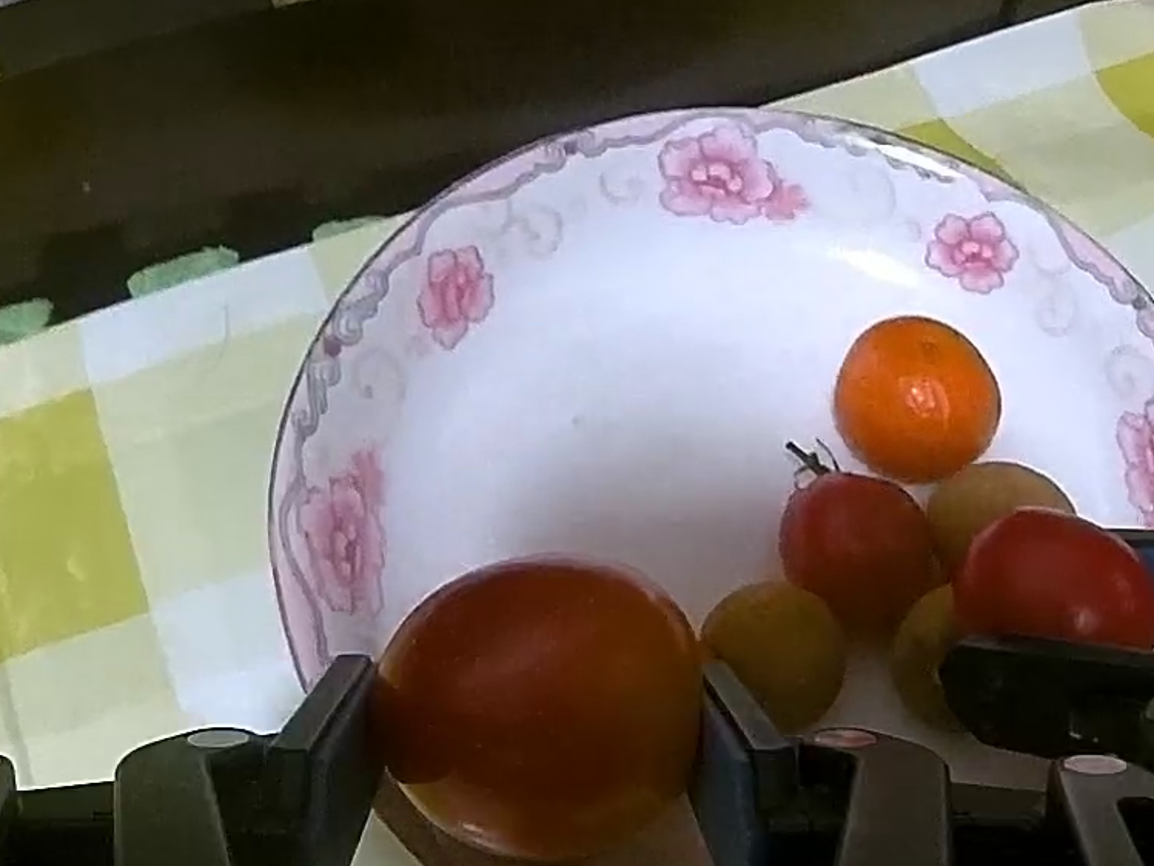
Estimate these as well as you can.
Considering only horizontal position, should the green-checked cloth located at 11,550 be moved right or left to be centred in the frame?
right
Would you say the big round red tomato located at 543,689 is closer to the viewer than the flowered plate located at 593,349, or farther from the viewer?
closer
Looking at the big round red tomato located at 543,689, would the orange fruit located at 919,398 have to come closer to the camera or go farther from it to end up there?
closer
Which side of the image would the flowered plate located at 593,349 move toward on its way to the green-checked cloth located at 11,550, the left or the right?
left
